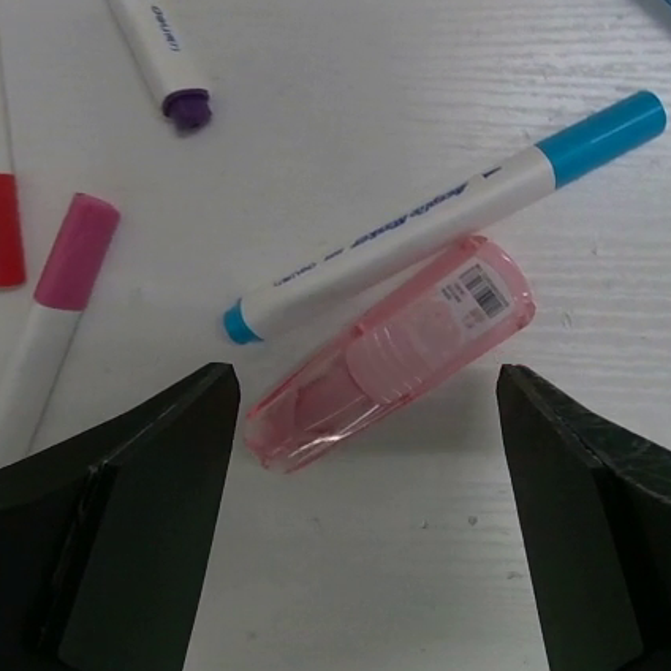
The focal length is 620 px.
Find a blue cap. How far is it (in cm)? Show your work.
Pixel: (622, 127)
Endpoints: (552, 164), (661, 107)
Size in the image = √((661 - 552)² + (164 - 107)²) = 123 px
Physical size ≈ 3.0 cm
Depth = focal length · physical size / size in the image = 620 · 3.0 / 123 = 15.1 cm
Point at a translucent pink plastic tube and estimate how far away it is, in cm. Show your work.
Pixel: (467, 301)
Endpoints: (249, 447), (517, 267)
Size in the image = √((517 - 249)² + (447 - 267)²) = 323 px
Physical size ≈ 8.4 cm
Depth = focal length · physical size / size in the image = 620 · 8.4 / 323 = 16.1 cm
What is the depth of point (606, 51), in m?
0.155
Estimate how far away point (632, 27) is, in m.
0.154
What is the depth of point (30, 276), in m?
0.169
